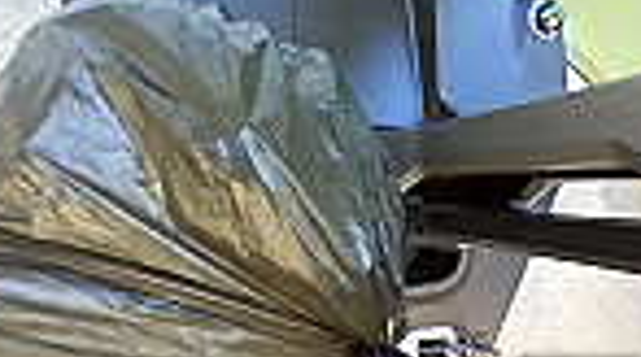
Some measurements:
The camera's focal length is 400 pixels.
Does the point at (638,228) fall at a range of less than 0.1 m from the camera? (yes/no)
no
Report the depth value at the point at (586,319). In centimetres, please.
123.6 cm
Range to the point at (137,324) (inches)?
4.7 in
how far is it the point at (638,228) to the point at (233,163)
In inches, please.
6.4 in
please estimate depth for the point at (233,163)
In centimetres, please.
13.7 cm
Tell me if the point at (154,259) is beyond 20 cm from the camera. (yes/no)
no
